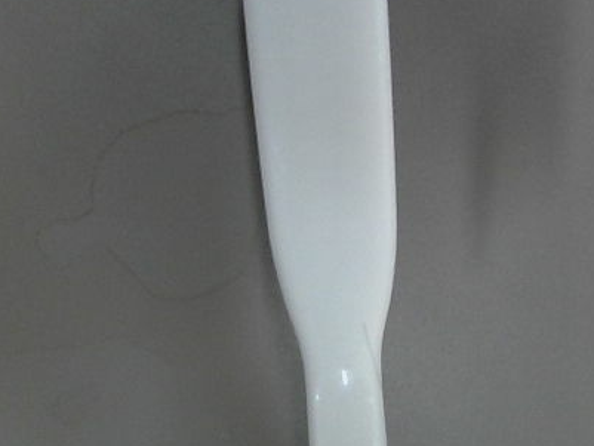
Query: depth of the surface at (190, 322)
Result: It's 26 cm away.
Query: From the surface at (30, 249), how far is the surface at (67, 132)?
Result: It's about 5 cm.
Query: camera to the surface at (30, 249) distance pls
Result: Looks like 26 cm.
Query: Where along the depth axis is the surface at (539, 274), counting from the camera?
Result: Around 26 cm.
Query: At what distance from the camera does the surface at (396, 400) appear?
Result: Estimated at 27 cm.
Query: the camera and the surface at (267, 303) more than 34 cm apart? Yes or no?
Result: No
